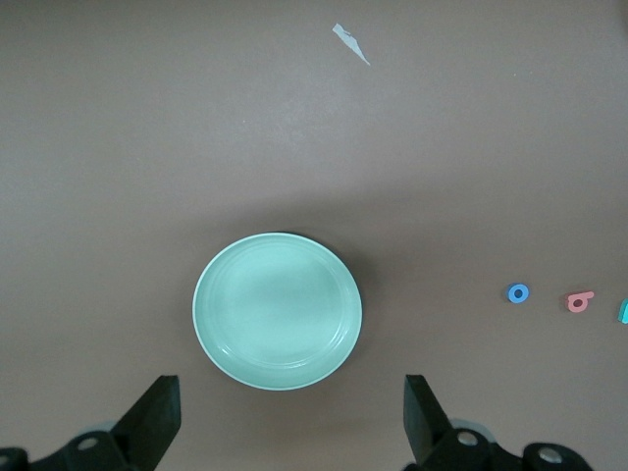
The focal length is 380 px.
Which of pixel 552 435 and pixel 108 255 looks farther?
pixel 552 435

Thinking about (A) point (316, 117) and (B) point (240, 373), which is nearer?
(A) point (316, 117)

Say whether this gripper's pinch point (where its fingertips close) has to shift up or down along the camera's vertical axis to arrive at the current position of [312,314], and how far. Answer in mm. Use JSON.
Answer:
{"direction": "down", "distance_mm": 30}

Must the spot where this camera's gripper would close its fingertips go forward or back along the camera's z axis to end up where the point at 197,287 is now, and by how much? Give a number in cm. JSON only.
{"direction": "forward", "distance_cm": 27.2}

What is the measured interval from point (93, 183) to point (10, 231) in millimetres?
121

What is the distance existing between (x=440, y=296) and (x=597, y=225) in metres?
0.20

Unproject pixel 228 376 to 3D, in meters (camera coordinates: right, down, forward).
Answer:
(-0.116, 0.178, 0.494)

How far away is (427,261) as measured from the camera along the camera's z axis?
0.46m

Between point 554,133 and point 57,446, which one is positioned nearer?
point 554,133

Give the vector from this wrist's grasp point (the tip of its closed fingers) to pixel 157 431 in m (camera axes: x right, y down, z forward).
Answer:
(-0.044, 0.003, -0.035)

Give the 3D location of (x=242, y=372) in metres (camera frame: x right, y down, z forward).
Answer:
(-0.092, 0.165, 0.472)

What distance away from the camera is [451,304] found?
475 millimetres

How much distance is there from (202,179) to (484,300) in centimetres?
37.3

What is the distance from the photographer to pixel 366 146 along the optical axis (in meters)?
0.43

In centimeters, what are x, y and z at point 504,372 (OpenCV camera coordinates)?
(24.7, 17.4, 49.6)

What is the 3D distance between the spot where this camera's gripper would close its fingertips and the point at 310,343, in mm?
322

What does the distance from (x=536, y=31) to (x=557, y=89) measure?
0.07m

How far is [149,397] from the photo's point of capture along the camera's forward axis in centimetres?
12.9

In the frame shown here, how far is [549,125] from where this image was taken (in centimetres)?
42.8

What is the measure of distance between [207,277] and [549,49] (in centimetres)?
45.7

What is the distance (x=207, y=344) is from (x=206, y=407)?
0.11 m

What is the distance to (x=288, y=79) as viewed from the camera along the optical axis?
1.365ft

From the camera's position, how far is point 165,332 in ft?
1.57

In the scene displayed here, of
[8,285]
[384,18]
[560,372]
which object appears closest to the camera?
[384,18]

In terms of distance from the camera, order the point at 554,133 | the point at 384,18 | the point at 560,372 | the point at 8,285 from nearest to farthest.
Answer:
the point at 384,18, the point at 554,133, the point at 8,285, the point at 560,372

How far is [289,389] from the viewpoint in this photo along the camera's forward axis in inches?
18.32

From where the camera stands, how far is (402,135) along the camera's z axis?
430 mm
